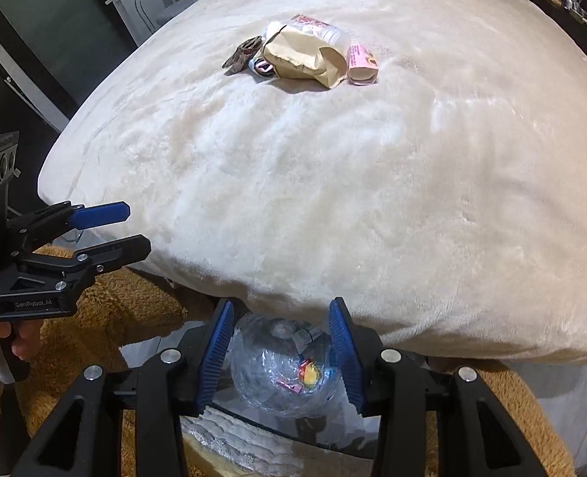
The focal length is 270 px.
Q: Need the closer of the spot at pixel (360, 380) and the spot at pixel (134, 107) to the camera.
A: The spot at pixel (360, 380).
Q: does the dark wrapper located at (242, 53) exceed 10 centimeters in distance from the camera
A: Yes.
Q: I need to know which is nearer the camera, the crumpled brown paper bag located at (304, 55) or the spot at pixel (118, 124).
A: The crumpled brown paper bag located at (304, 55).
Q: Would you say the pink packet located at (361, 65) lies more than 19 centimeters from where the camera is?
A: Yes.
